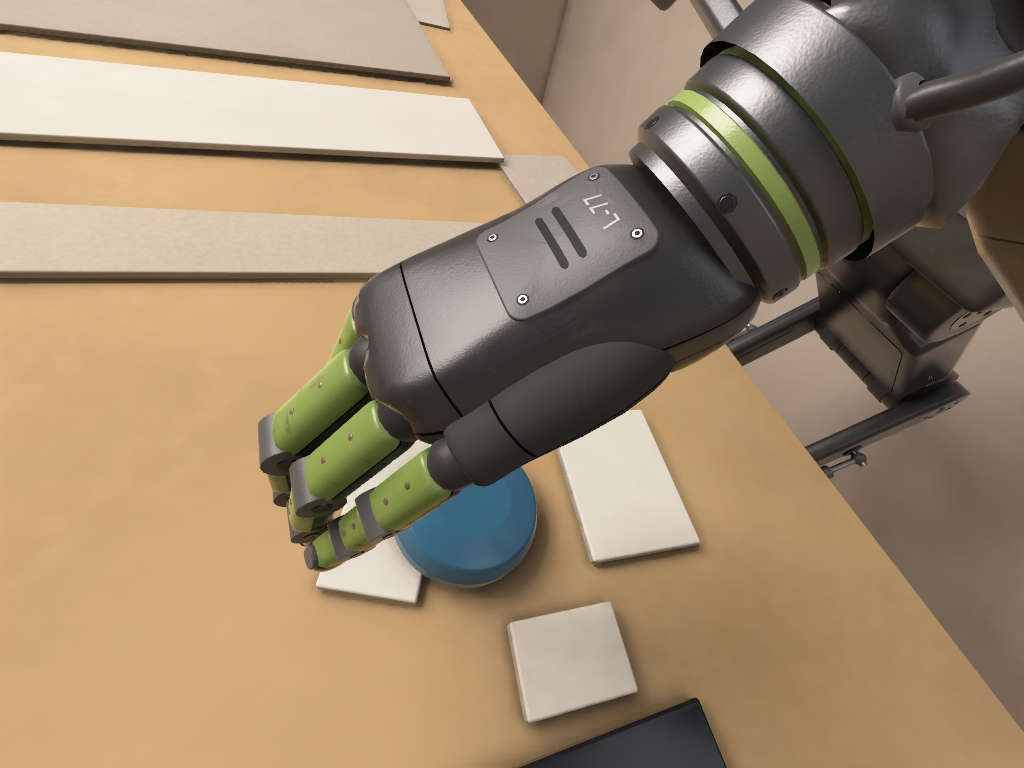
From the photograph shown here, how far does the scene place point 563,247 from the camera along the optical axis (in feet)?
0.36

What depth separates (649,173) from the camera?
0.364 ft

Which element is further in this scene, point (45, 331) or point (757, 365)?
point (757, 365)

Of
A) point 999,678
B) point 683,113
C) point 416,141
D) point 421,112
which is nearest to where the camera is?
point 683,113

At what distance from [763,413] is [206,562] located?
473 mm

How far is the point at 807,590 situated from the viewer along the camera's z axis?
13.14 inches

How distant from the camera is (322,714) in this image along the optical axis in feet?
0.75

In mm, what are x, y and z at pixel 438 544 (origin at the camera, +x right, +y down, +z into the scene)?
(-44, 96, 264)

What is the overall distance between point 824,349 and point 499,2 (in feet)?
6.80

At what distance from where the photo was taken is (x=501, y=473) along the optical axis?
0.11m

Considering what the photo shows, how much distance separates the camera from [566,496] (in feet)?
1.10

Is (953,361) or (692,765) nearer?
(692,765)

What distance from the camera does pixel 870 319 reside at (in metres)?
0.65

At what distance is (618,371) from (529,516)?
20.9cm

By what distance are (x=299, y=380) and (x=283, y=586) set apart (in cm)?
15.2

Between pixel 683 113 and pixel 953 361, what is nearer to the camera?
pixel 683 113

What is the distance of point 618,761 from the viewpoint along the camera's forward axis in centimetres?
23.5

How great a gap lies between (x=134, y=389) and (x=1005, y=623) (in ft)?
5.22

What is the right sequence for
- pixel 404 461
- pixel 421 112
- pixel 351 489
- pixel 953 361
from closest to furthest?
pixel 351 489, pixel 404 461, pixel 421 112, pixel 953 361

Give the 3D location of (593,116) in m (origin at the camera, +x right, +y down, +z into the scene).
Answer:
(0.382, -1.254, 2.062)

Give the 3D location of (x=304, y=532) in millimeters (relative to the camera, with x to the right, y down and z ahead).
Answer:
(-71, 51, 151)

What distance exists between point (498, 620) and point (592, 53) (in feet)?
7.96

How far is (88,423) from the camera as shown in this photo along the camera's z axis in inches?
11.39
